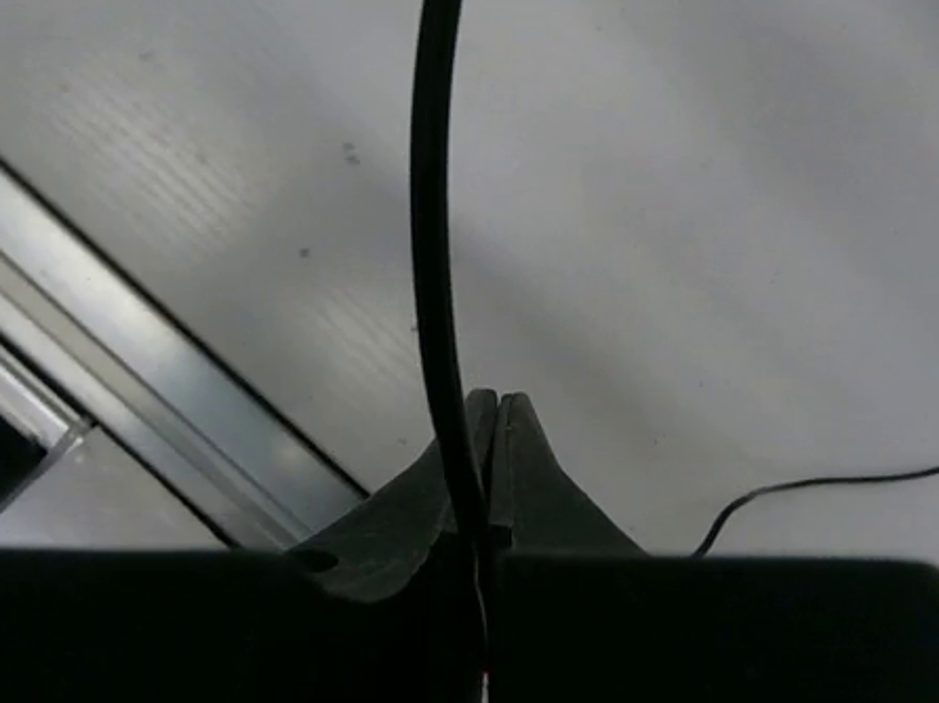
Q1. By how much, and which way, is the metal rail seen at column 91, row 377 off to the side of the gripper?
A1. Left: 0.138m.

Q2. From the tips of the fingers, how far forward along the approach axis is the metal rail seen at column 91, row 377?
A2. Roughly 0.072m.

